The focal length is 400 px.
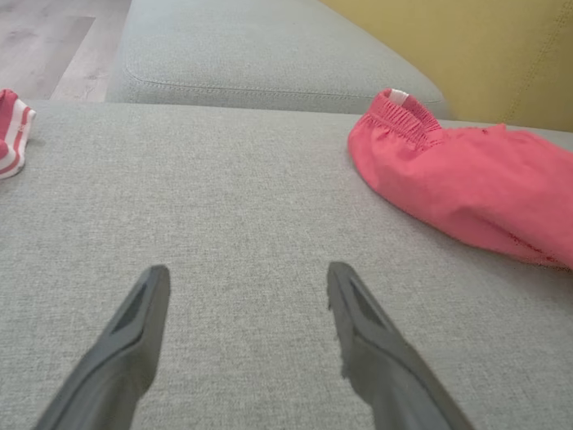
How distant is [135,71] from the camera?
22.42 inches

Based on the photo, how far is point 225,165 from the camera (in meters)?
0.299

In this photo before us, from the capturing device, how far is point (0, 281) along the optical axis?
0.596 feet

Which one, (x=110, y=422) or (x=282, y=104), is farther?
(x=282, y=104)

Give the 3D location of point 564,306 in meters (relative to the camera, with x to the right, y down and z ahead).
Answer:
(0.161, 0.053, 0.242)

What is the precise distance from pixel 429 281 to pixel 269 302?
9.6 centimetres

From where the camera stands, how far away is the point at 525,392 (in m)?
0.192

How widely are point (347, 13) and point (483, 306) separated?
3.753 ft

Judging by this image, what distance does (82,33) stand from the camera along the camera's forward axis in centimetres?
179.9

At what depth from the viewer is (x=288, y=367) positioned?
177 mm

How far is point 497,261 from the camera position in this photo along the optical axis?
0.859ft

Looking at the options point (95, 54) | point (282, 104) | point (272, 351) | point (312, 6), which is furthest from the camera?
point (95, 54)

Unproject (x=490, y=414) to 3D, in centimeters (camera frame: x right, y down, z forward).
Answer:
(9.1, 8.9, 18.0)

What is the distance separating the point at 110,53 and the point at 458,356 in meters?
1.792

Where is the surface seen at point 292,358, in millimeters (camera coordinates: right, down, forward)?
(3, 66, 181)

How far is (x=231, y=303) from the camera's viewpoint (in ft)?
0.646

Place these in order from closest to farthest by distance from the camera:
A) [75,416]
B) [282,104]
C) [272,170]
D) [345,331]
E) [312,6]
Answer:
[75,416] → [345,331] → [272,170] → [282,104] → [312,6]

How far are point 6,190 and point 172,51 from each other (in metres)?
0.436

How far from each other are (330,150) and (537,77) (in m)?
0.469

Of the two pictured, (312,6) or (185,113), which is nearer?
(185,113)

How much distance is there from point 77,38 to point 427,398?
6.834ft

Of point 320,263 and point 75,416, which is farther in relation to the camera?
point 320,263

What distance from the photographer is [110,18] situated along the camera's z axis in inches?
81.25
